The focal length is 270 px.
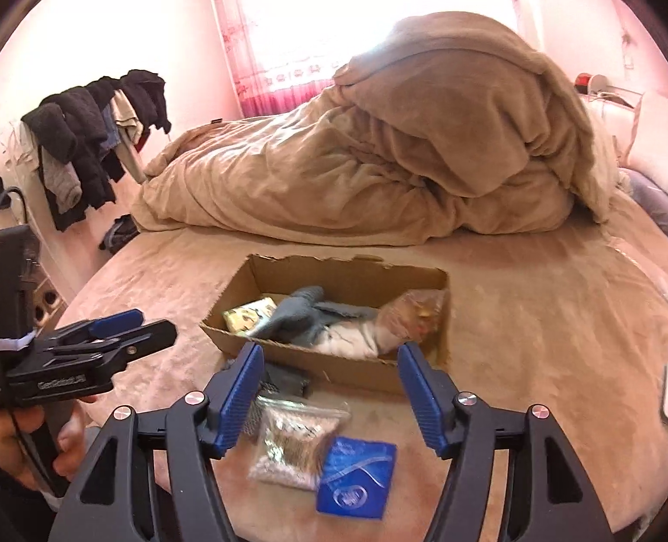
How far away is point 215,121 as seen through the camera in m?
0.79

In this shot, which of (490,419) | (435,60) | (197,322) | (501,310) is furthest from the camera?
(197,322)

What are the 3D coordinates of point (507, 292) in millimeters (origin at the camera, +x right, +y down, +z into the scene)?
(241, 28, 313)

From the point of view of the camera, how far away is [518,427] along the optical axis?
60mm

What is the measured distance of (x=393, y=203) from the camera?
1.403 ft

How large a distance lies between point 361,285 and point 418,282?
0.07 metres

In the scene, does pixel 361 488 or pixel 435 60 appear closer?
pixel 361 488

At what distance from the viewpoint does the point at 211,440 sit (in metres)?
0.06

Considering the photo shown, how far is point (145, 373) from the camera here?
29.4cm

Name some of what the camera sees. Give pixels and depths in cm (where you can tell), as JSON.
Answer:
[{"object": "blue packet", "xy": [356, 483], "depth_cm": 16.4}, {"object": "small printed pack", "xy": [247, 315], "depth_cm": 29.6}, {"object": "rack", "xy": [91, 126]}, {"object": "clear bag", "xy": [415, 315]}, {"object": "bunched tan duvet", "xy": [377, 157], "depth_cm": 43.1}, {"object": "open cardboard box", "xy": [316, 364], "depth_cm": 23.5}]

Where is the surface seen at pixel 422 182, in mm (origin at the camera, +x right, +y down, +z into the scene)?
(154, -154, 430)

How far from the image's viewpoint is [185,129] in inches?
76.40

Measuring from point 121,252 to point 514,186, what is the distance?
1018 millimetres

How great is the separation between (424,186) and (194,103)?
2612 mm

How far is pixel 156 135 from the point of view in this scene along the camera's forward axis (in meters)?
1.54

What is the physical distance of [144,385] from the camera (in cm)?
27.8

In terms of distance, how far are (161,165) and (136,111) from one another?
43.36 inches

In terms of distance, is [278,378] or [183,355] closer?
[278,378]
